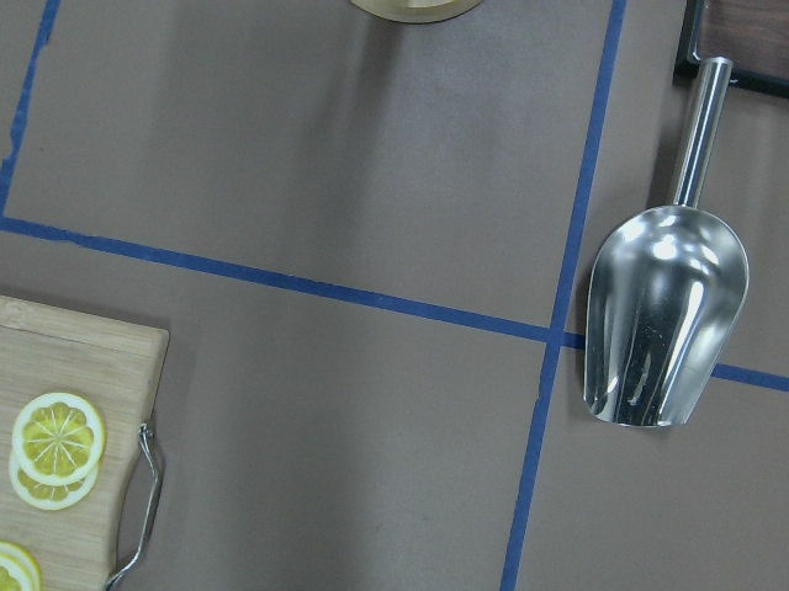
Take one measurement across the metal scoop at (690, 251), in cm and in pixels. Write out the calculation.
Actual size ≈ 8.1 cm
Edge pixels: (627, 222), (747, 278)
Size in the image = √((747 - 627)² + (278 - 222)²) = 132 px
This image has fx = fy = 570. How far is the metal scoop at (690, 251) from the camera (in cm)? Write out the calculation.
Depth = focal length · actual size / size in the image = 570 · 8.1 / 132 = 35.0 cm
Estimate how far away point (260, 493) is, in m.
0.386
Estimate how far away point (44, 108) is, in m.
0.402
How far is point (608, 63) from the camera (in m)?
0.406
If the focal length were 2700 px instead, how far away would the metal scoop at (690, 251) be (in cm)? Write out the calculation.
Depth = focal length · actual size / size in the image = 2700 · 8.1 / 132 = 165.7 cm
